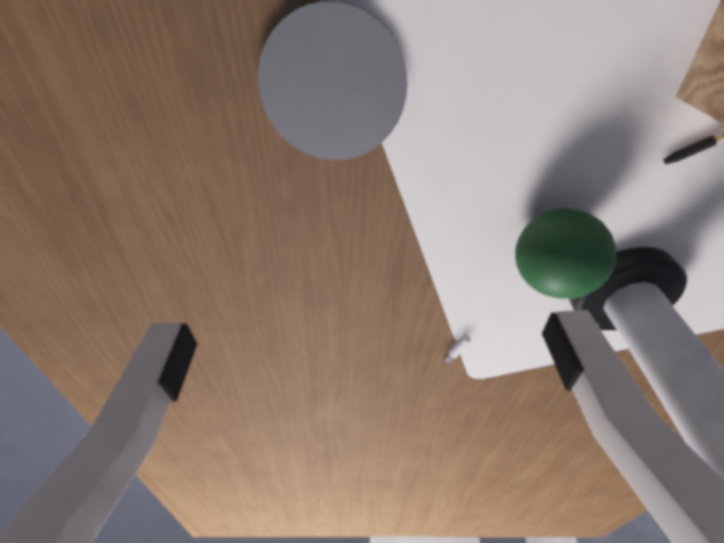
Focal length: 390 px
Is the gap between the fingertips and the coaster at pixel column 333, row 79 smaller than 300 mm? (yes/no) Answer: Yes.
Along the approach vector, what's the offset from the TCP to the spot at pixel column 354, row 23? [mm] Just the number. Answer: 180
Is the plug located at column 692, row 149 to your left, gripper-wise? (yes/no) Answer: No.
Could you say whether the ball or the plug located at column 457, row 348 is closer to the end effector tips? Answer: ball
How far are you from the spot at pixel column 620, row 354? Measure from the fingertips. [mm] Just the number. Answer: 440
